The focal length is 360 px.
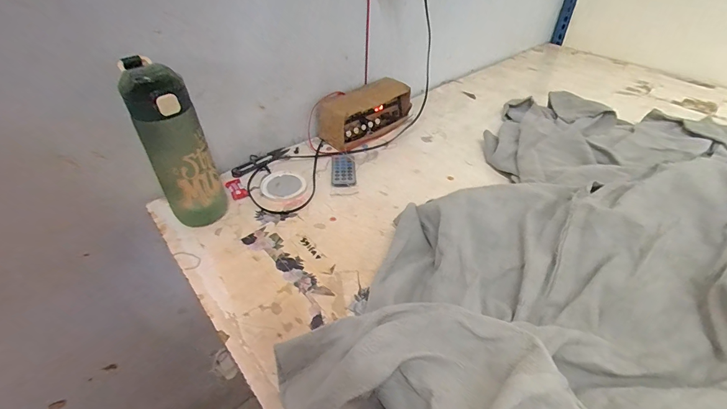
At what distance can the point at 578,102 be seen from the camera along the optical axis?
0.709m

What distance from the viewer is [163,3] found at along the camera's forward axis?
39.7 centimetres

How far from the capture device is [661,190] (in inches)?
16.57

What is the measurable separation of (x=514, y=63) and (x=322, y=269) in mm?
845

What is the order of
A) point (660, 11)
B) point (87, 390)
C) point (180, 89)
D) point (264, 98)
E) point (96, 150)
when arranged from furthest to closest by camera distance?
point (660, 11)
point (87, 390)
point (264, 98)
point (96, 150)
point (180, 89)

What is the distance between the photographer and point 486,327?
304 millimetres

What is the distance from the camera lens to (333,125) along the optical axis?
2.139 ft

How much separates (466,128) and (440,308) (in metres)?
0.490

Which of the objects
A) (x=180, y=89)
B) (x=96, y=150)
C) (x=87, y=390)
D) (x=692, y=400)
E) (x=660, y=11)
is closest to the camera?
(x=692, y=400)

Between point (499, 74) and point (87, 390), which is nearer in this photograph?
point (87, 390)

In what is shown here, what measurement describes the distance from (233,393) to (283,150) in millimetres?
727

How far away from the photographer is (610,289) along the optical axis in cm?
40.6

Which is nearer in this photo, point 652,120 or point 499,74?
point 652,120

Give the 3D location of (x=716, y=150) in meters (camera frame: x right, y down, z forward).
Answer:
(0.586, -0.090, 0.590)

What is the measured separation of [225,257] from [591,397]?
43.4 centimetres

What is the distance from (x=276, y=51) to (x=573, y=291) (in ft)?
1.775

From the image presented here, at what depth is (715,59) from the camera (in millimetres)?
870

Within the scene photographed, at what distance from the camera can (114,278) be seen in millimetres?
618

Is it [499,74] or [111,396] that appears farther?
[499,74]

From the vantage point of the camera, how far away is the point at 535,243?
0.433 m

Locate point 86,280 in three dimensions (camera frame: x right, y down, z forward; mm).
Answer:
(-461, 126, 593)

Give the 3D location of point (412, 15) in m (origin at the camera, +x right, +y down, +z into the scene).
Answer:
(0.098, -0.374, 0.706)

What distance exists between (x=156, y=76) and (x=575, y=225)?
1.655 ft
